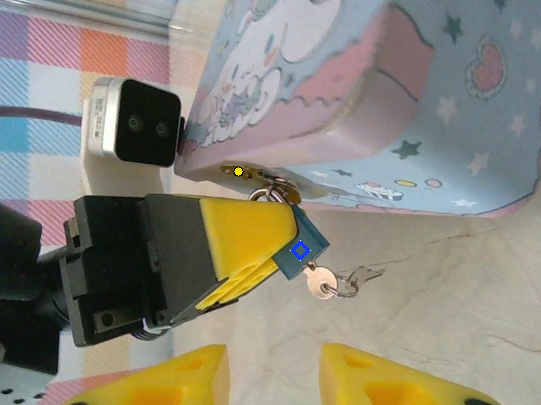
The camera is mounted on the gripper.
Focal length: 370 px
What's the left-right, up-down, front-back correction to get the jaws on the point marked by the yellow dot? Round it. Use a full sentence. The TCP reaches the point marked by the yellow dot after a tool-frame translation of 1 centimetre left, 2 centimetres up and 8 centimetres forward.
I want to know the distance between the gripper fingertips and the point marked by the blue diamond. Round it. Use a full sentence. Measured from the fingertips, the point marked by the blue diamond is 7 centimetres away.
